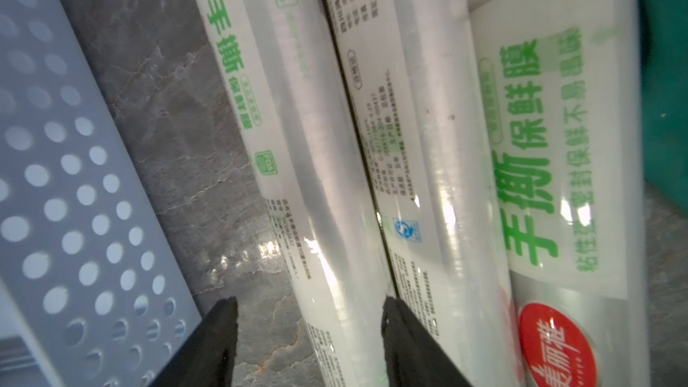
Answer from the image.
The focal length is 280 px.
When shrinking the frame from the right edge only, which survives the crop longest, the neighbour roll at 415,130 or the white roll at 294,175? the white roll
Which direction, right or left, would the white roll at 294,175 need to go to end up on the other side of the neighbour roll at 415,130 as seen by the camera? right
